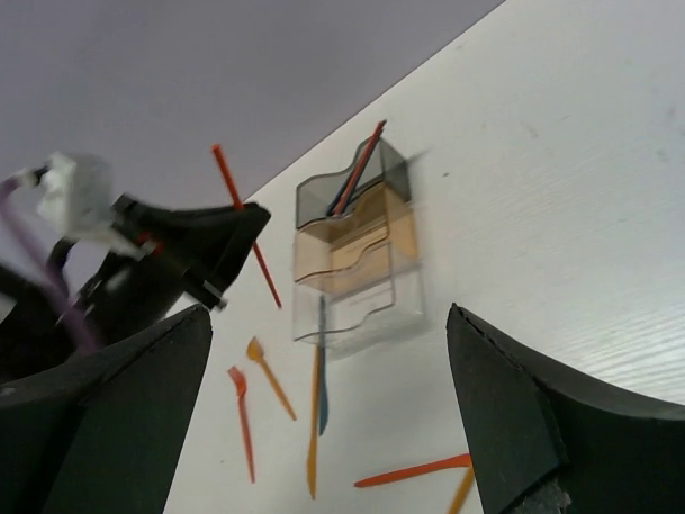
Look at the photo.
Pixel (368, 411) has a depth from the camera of 0.507 metres.
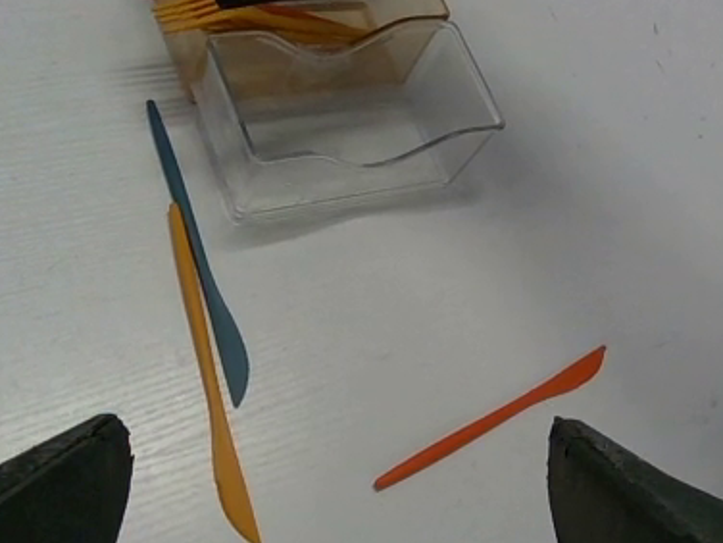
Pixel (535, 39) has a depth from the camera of 0.601 metres.
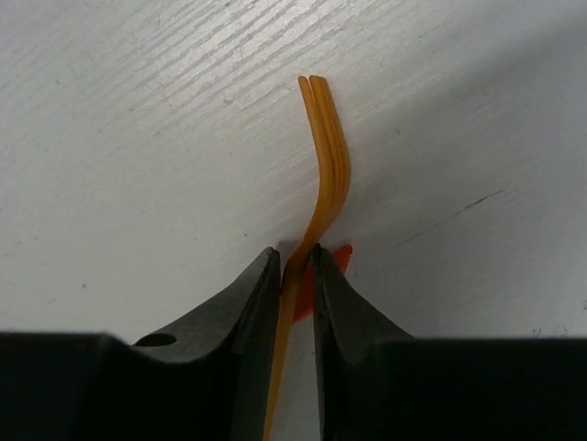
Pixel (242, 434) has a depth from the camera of 0.098 metres.
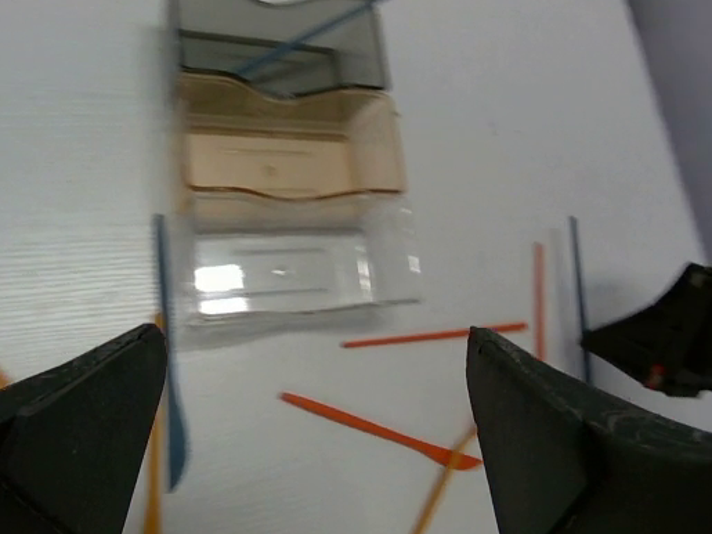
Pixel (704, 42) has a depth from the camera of 0.701 metres.
